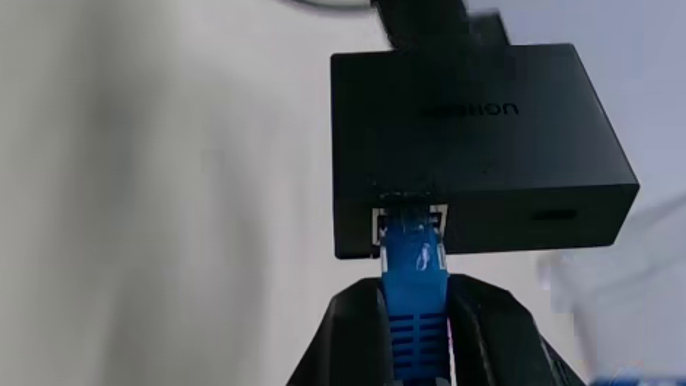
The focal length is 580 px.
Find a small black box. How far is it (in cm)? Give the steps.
Location: (495, 134)
Opposite edges: (332, 155), (618, 143)
Apparent size = √((618 - 332)² + (155 - 143)²) = 286 px
Physical size ≈ 5.8 cm
Distance = focal length · physical size / apparent size = 580 · 5.8 / 286 = 11.8 cm
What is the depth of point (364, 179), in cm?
10.8
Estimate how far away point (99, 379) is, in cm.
18.2
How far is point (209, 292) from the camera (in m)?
0.238
